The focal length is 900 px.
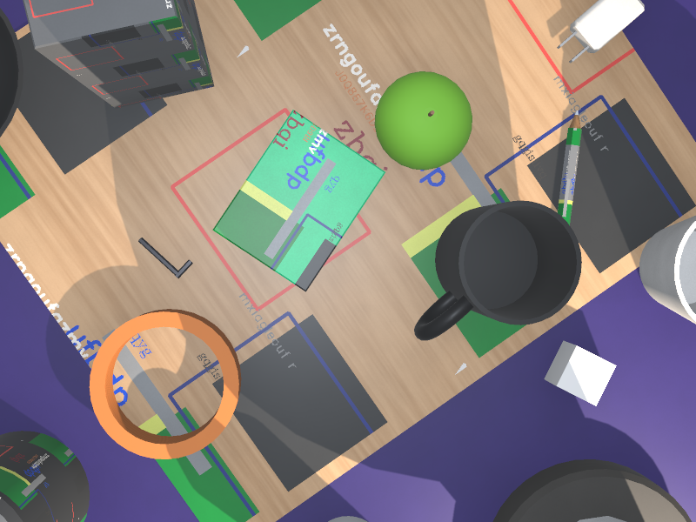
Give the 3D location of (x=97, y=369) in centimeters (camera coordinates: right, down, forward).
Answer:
(-16.1, 7.0, 58.1)

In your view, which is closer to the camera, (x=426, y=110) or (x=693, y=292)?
(x=426, y=110)

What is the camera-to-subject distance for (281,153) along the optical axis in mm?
481

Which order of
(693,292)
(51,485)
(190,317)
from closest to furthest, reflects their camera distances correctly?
(51,485), (190,317), (693,292)

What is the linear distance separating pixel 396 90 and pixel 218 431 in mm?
246

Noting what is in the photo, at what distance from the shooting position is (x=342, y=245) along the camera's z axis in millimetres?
612

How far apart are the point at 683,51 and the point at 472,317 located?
0.234 meters

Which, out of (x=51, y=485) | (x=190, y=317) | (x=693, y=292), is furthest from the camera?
(x=693, y=292)

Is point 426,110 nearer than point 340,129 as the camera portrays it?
Yes

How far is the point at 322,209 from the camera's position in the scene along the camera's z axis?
483mm

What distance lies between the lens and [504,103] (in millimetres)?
617

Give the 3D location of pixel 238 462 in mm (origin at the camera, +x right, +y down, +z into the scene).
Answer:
(-74, 136, 612)

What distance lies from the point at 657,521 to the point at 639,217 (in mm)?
203

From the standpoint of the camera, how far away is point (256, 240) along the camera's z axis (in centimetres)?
48.1

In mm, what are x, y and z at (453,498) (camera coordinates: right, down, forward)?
(73, 163, 622)

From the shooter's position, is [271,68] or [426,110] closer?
[426,110]

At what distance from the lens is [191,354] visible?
608 millimetres

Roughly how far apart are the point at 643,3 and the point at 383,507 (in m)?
0.383

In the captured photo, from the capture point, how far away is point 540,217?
0.557m

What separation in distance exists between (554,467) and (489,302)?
0.397 feet

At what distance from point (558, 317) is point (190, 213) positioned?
0.852ft

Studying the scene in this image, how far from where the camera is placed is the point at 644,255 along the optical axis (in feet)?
2.017

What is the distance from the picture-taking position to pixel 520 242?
615mm
